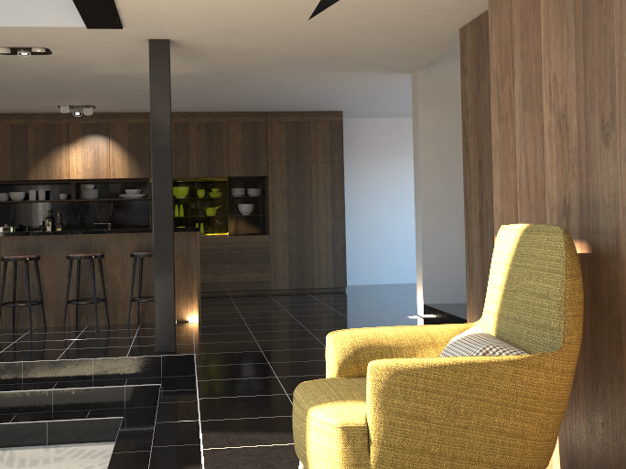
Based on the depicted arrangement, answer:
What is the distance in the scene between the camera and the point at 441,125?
8828 mm

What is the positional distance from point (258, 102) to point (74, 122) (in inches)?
108

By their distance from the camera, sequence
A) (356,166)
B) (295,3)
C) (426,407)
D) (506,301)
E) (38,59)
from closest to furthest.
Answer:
(426,407) → (506,301) → (295,3) → (38,59) → (356,166)

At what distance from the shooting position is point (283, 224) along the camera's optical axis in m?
12.0

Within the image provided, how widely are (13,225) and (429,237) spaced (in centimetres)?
668

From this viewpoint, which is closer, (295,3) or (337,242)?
(295,3)

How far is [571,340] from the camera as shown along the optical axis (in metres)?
2.80

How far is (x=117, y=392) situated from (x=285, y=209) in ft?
19.2

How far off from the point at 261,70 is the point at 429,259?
8.93 feet

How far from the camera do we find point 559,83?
10.9 feet

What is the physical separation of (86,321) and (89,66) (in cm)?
275

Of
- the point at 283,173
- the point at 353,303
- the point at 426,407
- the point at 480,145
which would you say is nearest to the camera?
the point at 426,407

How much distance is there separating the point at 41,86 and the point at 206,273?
12.6ft

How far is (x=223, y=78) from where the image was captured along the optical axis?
29.3 ft

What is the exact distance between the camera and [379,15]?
630 cm

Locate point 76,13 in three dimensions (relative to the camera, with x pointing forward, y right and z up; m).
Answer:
(6.35, -1.89, 1.77)

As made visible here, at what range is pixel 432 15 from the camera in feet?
20.9

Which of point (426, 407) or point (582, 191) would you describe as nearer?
point (426, 407)

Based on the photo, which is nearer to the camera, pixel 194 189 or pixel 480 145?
pixel 480 145

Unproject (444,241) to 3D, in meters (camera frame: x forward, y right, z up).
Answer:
(8.86, 1.42, -0.08)

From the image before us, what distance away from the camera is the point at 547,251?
2918 millimetres

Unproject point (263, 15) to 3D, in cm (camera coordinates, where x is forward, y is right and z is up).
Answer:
(619, -38, 169)

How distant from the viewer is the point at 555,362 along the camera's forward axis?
2.76 meters
